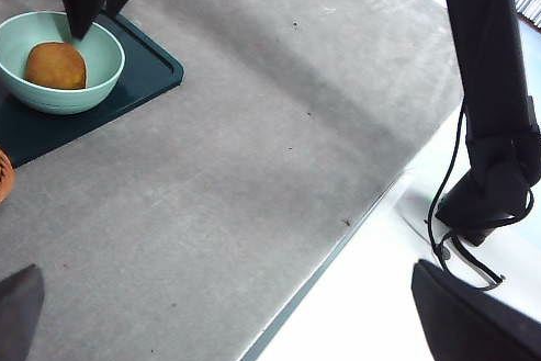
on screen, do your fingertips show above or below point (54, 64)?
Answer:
Below.
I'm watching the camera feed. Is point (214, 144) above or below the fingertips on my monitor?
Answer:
Above.
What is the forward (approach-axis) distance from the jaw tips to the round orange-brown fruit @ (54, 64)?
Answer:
371 millimetres.
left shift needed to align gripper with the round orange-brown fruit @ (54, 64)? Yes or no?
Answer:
Yes.
